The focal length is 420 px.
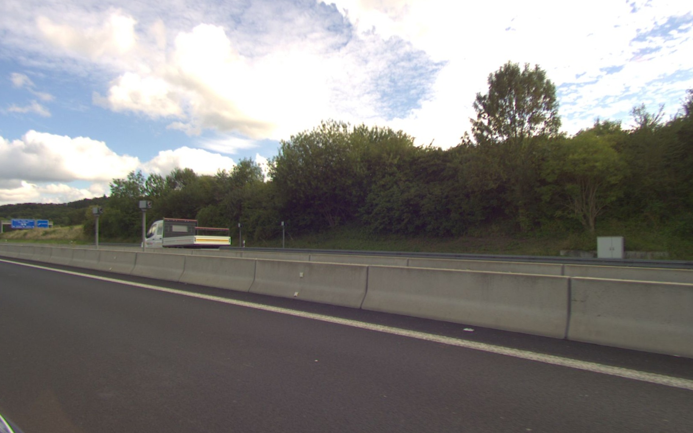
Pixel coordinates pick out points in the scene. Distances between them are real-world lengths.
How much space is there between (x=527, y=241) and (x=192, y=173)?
136 feet

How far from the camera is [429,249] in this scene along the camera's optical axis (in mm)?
29474

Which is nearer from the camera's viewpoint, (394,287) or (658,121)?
(394,287)

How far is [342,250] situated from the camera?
33583 mm

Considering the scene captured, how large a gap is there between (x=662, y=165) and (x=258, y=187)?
38.6 m

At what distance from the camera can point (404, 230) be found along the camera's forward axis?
31291 millimetres

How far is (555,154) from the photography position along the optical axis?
24.3 metres

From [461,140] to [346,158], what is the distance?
941 cm

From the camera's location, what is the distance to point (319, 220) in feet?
126

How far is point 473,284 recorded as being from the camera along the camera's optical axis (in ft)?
21.3

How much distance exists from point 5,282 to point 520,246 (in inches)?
980

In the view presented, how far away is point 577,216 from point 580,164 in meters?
3.04

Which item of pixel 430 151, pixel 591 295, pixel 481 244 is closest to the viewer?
pixel 591 295

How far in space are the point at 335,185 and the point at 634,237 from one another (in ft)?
66.8

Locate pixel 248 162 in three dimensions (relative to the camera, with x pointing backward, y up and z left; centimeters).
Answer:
(-5088, 633, 1181)

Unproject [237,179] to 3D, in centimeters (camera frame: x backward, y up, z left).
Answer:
(-5046, 422, 1301)

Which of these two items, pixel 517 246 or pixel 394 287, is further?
pixel 517 246

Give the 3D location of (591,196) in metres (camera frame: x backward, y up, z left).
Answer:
(-24.07, 1.09, -13.96)

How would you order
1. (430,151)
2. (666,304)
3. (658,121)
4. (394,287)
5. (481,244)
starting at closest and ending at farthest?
(666,304)
(394,287)
(658,121)
(481,244)
(430,151)

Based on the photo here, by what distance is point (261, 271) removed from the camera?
10.1 metres

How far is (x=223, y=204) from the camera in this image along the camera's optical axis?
4785cm

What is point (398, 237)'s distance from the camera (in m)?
32.1

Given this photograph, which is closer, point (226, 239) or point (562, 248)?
point (226, 239)
